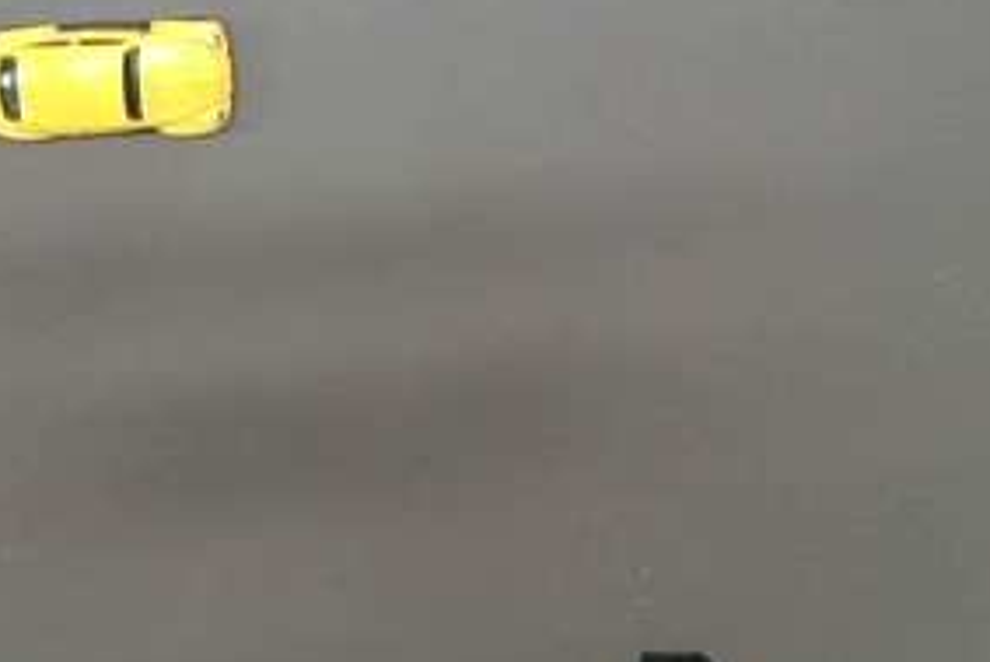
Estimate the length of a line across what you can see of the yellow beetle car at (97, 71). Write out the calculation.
True span ≈ 4.5 cm
Opposite edges: (96, 24), (99, 136)
Span in pixels = √((99 - 96)² + (136 - 24)²) = 112 px
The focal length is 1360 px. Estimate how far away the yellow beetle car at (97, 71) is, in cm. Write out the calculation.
Depth = focal length · true span / span in pixels = 1360 · 4.5 / 112 = 54.6 cm
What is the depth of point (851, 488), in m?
0.606
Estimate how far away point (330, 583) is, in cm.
61.2
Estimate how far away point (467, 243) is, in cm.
58.3
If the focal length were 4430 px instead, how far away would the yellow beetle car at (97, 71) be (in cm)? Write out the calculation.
Depth = focal length · true span / span in pixels = 4430 · 4.5 / 112 = 178.0 cm
